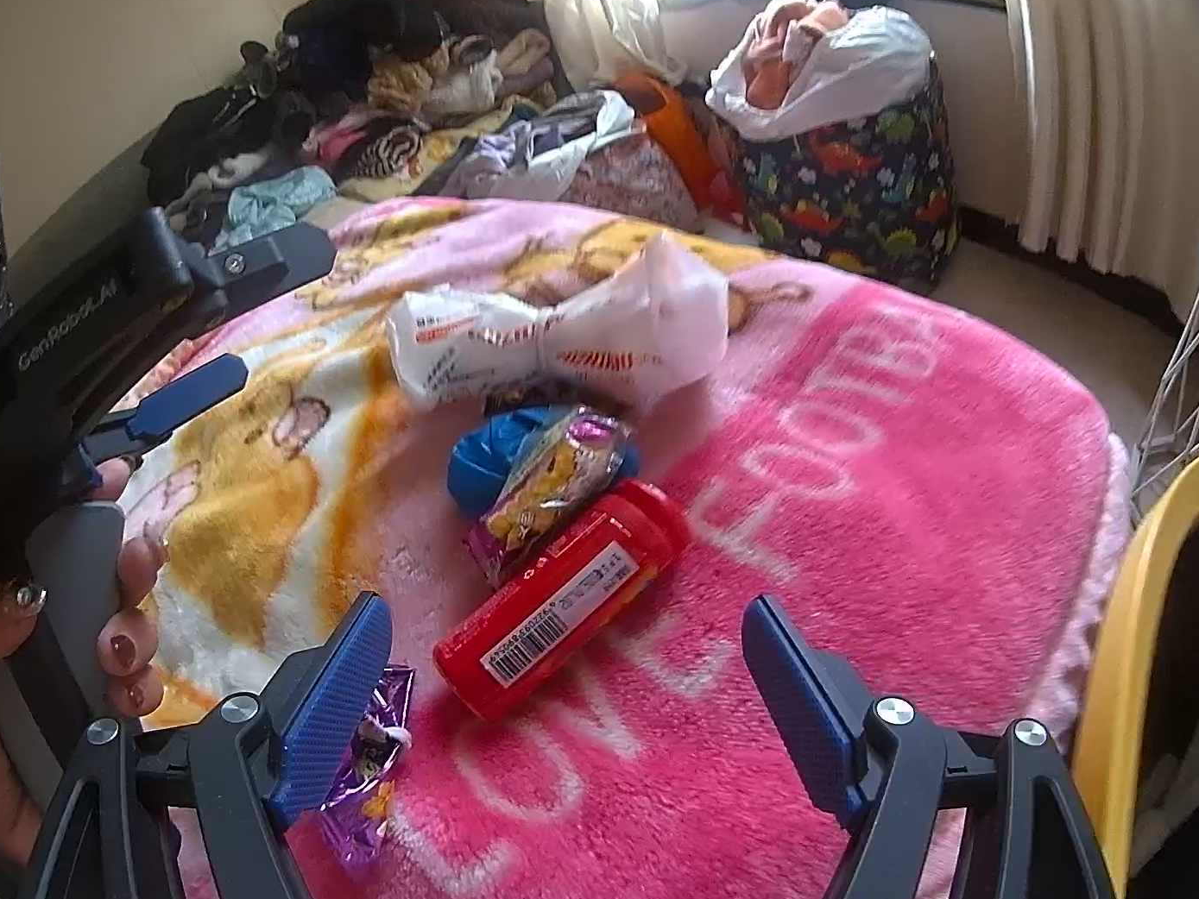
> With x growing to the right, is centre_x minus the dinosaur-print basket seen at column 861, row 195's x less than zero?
Yes
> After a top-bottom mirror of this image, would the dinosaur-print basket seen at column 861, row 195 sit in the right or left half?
Right
